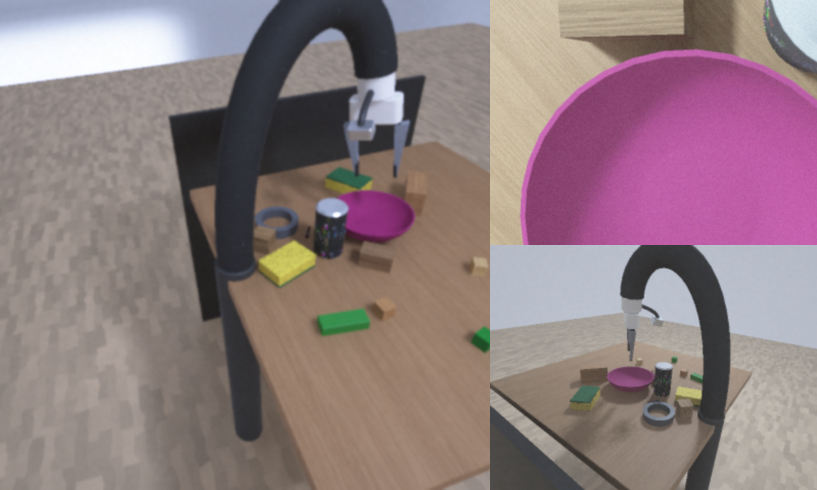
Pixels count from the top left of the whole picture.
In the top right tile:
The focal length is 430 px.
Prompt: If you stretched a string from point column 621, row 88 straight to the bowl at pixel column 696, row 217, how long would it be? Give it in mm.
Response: The distance is about 95 millimetres.

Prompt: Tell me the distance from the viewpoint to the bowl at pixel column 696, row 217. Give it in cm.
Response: I'd estimate 27.1 centimetres.

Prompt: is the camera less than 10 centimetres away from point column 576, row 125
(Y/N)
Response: N

